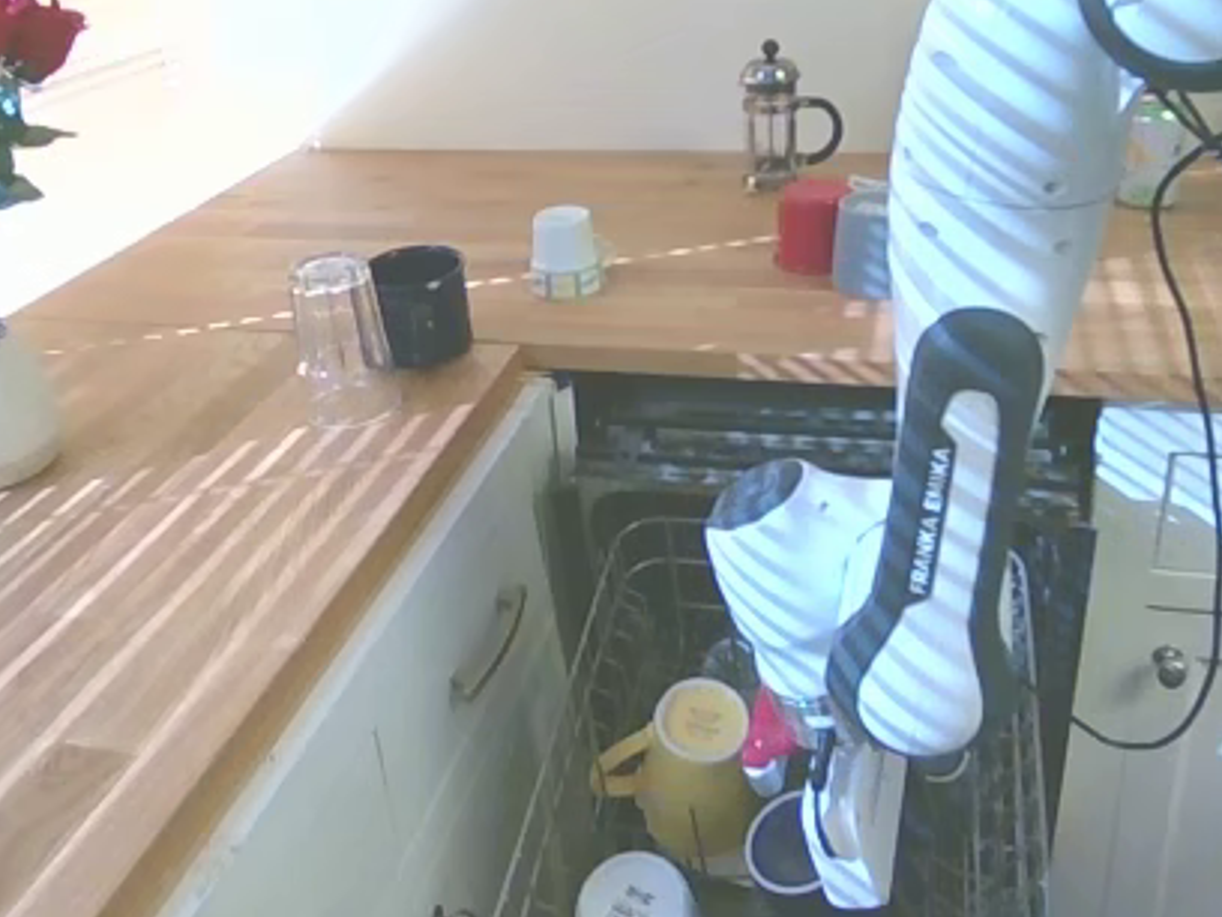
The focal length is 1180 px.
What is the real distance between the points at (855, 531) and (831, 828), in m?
0.180
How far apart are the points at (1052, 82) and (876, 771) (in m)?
0.466
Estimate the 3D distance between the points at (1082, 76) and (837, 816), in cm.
45.4
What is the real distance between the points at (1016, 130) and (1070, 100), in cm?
2.7
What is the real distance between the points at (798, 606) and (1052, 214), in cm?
28.5
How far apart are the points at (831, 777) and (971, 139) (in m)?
0.410
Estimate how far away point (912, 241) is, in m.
0.606
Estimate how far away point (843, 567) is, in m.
0.724
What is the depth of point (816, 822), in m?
0.705
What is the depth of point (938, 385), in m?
0.580
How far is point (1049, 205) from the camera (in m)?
0.571
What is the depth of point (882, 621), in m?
0.620
